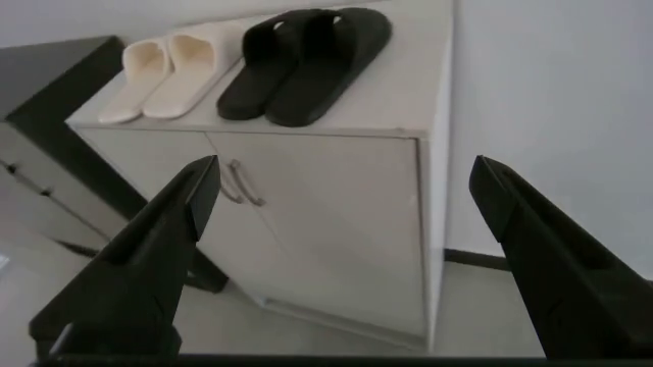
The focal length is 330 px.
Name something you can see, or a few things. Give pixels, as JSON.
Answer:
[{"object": "handles", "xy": [241, 184]}]

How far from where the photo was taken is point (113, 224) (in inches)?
26.32
